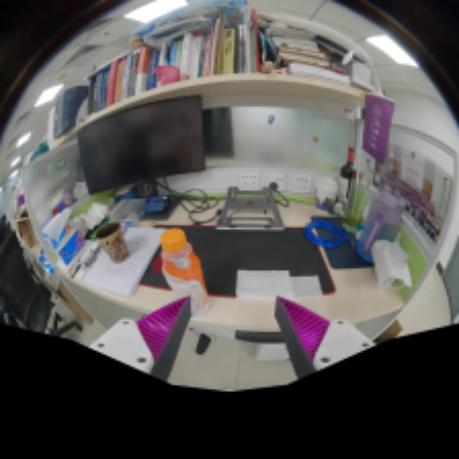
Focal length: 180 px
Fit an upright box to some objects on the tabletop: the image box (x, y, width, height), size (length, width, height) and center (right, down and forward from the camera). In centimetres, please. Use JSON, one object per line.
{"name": "orange juice bottle", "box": [160, 230, 49, 86], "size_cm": [5.6, 4.7, 19.7], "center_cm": [-7.5, 9.9, 30.3]}

